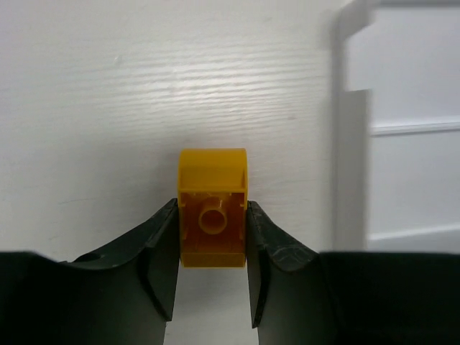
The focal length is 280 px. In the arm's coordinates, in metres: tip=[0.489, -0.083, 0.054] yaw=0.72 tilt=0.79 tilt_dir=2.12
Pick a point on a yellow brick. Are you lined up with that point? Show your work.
Yellow brick: pixel (212, 176)
Going straight down, the gripper lands at: (214, 206)
Offset right in the image: about -0.004 m
Offset up in the image: about 0.018 m
Image right, in the arm's axes = (cos(yaw), sin(yaw)) = (cos(0.72), sin(0.72)) = (0.752, 0.659)
Image up, in the arm's axes = (-sin(yaw), cos(yaw)) = (-0.659, 0.752)
Move = offset right * image right + offset up * image up = -0.004 * (0.752, 0.659) + 0.018 * (-0.659, 0.752) = (-0.015, 0.011) m
New position = tip + move = (0.489, -0.083) + (-0.015, 0.011) = (0.474, -0.072) m
Distance to move = sqrt((-0.015)^2 + 0.011^2) = 0.019 m
Lined up (within 0.02 m)? 0.019 < 0.02, so yes
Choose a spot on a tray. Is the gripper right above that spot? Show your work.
Tray: pixel (352, 144)
Going straight down, the gripper lands at: (214, 206)
Offset right in the image: about 0.091 m
Offset up in the image: about 0.034 m
Image right, in the arm's axes = (cos(yaw), sin(yaw)) = (cos(0.72), sin(0.72)) = (0.752, 0.659)
Image up, in the arm's axes = (-sin(yaw), cos(yaw)) = (-0.659, 0.752)
Move = offset right * image right + offset up * image up = 0.091 * (0.752, 0.659) + 0.034 * (-0.659, 0.752) = (0.046, 0.086) m
New position = tip + move = (0.489, -0.083) + (0.046, 0.086) = (0.535, 0.003) m
Distance to move = sqrt(0.046^2 + 0.086^2) = 0.098 m
Lined up (within 0.02 m)? 0.098 >= 0.02, so no
